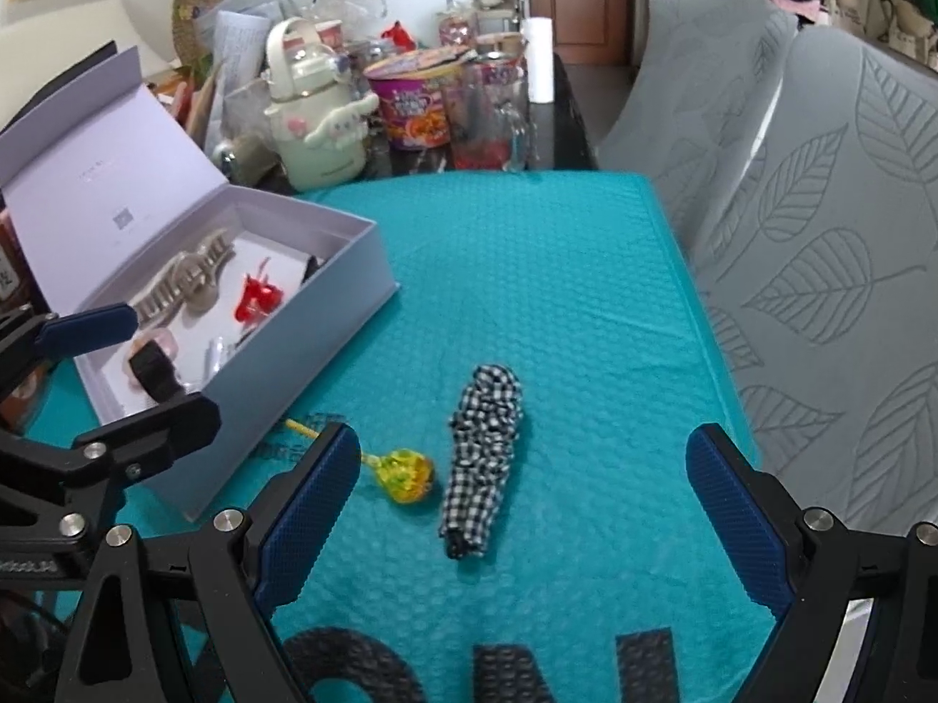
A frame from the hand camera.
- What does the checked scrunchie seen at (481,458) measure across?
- 28 mm.
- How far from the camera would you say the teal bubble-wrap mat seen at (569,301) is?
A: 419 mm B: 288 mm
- B: 288 mm
